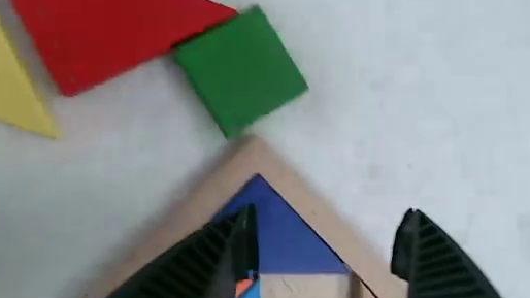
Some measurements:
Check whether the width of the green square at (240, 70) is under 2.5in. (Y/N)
Y
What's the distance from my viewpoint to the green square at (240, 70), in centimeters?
~16.6cm
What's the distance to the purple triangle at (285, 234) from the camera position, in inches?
~6.7in
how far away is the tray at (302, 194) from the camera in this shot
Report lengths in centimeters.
~17.1cm
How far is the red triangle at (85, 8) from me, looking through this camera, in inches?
~6.4in
